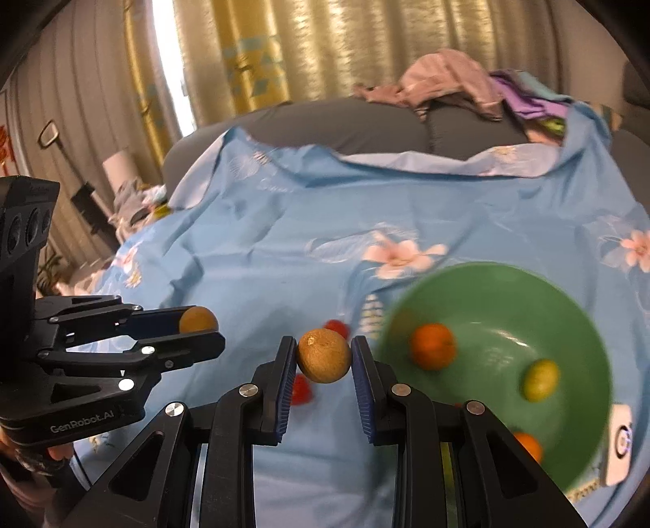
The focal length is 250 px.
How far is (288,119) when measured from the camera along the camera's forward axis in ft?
1.709

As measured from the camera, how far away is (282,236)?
0.383m

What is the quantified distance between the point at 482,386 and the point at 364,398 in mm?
171

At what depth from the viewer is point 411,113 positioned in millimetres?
473

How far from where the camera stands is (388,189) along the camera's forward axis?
48.6cm

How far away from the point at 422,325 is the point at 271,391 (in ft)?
0.541

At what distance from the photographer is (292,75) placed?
2.475 ft

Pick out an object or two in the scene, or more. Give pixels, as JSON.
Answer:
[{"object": "green bowl", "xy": [569, 325]}]

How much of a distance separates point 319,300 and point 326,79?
3.006ft

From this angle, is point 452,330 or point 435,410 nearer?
point 435,410

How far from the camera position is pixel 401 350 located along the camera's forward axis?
19.7 cm

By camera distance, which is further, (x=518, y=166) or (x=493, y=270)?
(x=518, y=166)

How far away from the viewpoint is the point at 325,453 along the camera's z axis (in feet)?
0.496

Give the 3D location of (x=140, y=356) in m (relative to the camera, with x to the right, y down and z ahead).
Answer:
(-0.084, 0.036, 0.088)

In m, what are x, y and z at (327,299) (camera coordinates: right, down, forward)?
(0.004, 0.025, 0.298)

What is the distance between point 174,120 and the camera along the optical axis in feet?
2.600

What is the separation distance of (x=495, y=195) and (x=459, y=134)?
0.202 meters
